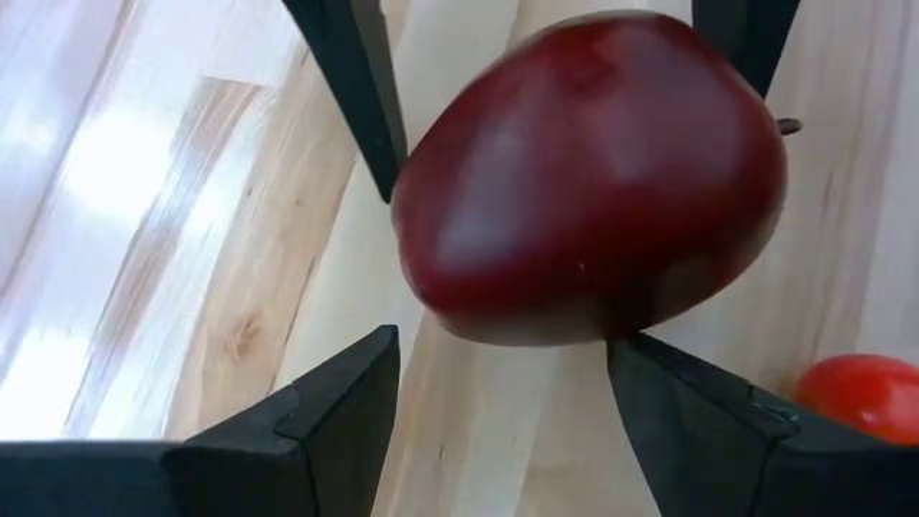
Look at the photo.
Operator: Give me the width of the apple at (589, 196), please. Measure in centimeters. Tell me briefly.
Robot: The apple at (589, 196) measures 7.1 cm across.
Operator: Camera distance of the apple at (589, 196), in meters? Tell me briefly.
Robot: Seen from the camera, the apple at (589, 196) lies at a depth of 0.078 m.
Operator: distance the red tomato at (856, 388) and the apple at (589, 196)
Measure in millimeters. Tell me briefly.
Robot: The distance separating the red tomato at (856, 388) and the apple at (589, 196) is roughly 86 mm.
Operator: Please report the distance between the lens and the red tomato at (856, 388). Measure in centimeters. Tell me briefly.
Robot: The depth of the red tomato at (856, 388) is 10.7 cm.
